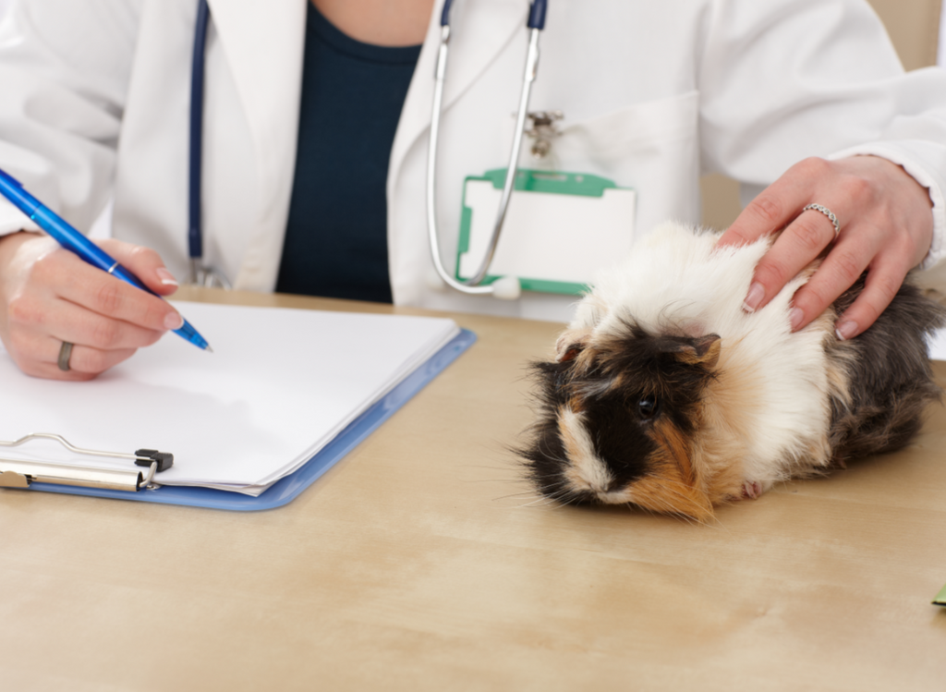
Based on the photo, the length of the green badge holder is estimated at 10 centimeters.
